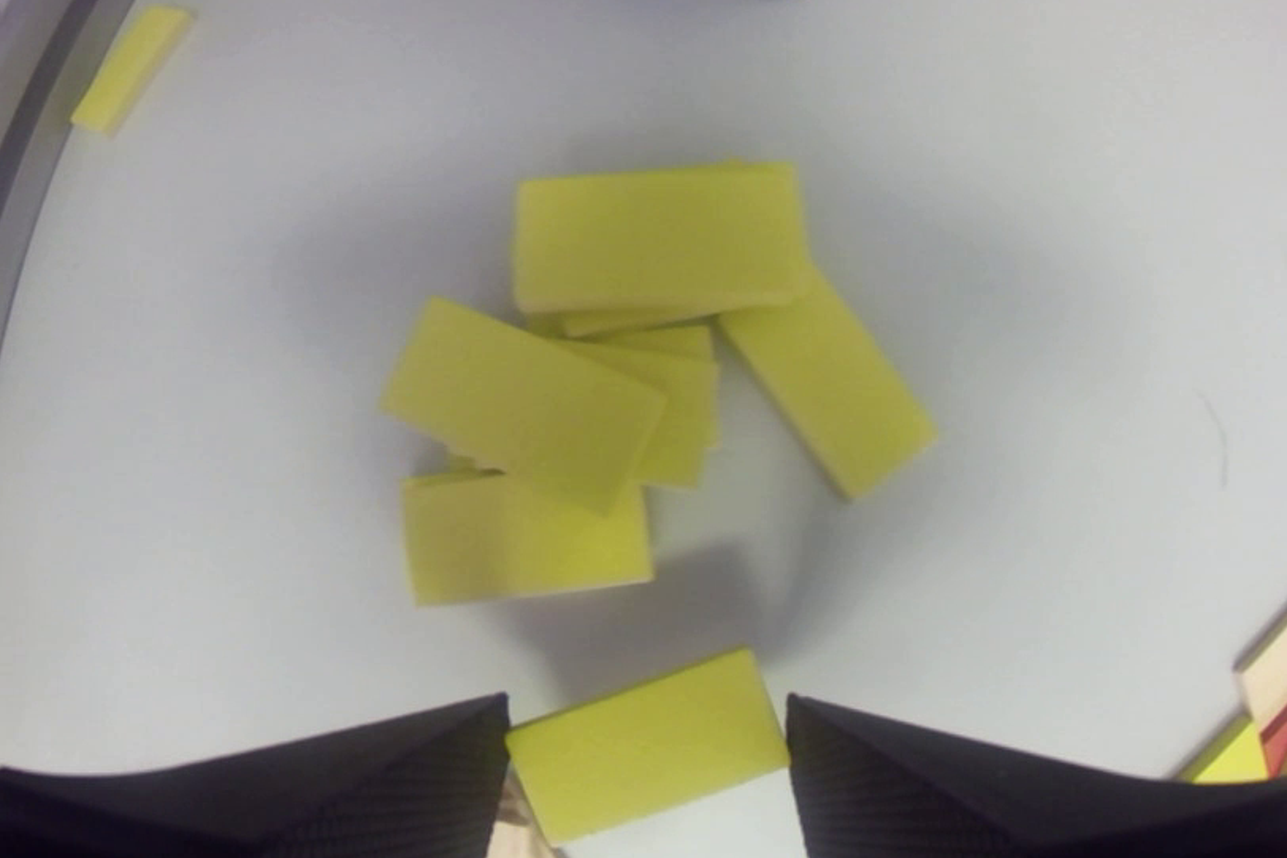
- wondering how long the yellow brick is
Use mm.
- 49mm
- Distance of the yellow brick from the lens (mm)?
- 130mm
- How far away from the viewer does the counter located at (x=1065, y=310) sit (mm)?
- 129mm
